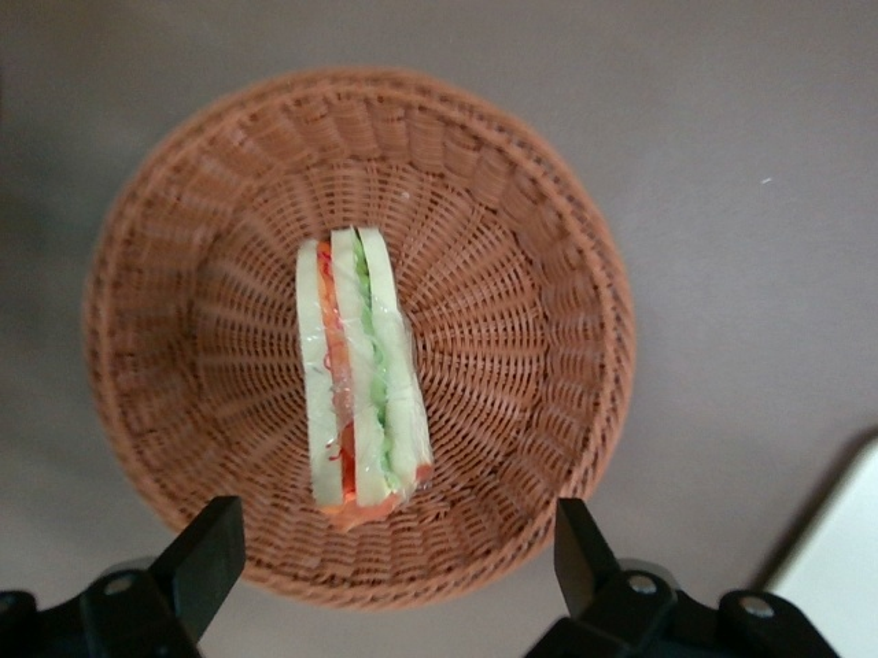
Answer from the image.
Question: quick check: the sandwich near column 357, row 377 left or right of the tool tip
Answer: left

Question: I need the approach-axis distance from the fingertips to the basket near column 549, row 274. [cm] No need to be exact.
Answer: I'd say 15 centimeters.

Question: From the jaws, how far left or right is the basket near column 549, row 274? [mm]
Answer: 73 millimeters right, more or less.

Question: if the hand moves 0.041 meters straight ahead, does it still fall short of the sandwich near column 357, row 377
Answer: Yes.

